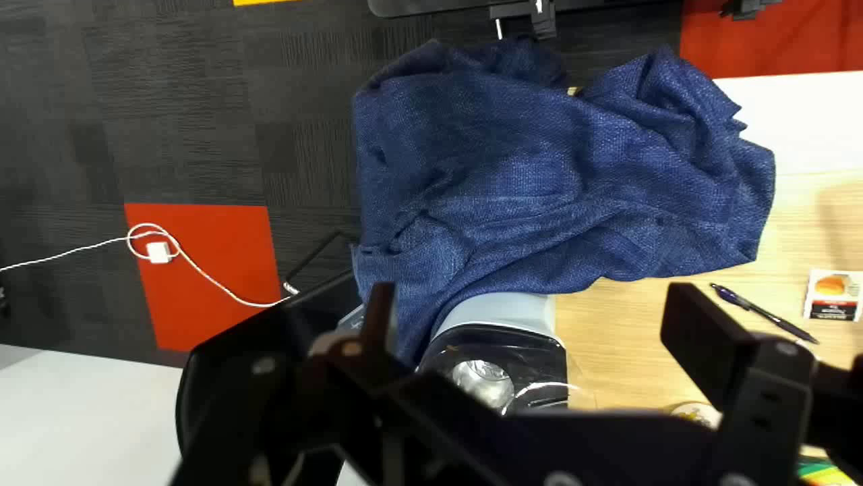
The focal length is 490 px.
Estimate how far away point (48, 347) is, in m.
1.970
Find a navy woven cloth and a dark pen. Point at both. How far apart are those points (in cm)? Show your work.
Navy woven cloth: pixel (537, 190), depth ≈ 57.9 cm
Dark pen: pixel (756, 309), depth ≈ 61.5 cm
Offset across the image ≈ 31.5 cm
Depth offset = 61.5 − 57.9 = 3.6 cm
Distance = √(offset across the image² + depth offset²) = √(31.5² + 3.6²) = 31.7 cm
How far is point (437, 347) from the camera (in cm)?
49.5
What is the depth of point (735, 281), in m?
0.612
